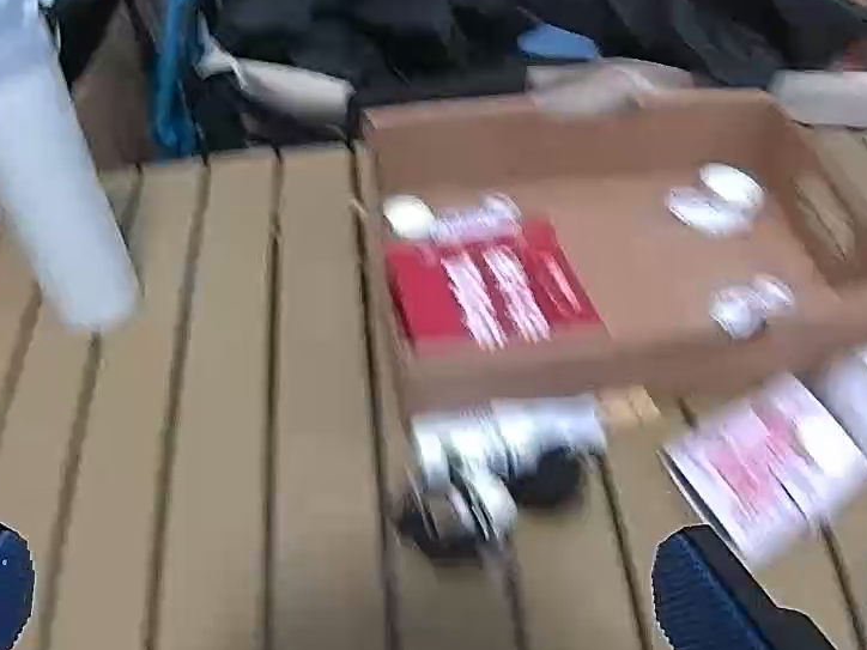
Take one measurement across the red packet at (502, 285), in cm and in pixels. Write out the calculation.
Real span ≈ 10.5 cm
Edges: (395, 305), (573, 273)
Span in pixels = √((573 - 395)² + (305 - 273)²) = 181 px
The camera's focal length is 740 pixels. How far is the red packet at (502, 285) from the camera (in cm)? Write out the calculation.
Distance from the camera = focal length · real span / span in pixels = 740 · 10.5 / 181 = 42.9 cm
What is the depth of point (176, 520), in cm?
37.0
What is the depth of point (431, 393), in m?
0.356
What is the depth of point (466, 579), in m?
0.334
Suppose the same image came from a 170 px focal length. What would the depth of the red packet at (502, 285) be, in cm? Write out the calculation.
Distance from the camera = focal length · real span / span in pixels = 170 · 10.5 / 181 = 9.9 cm
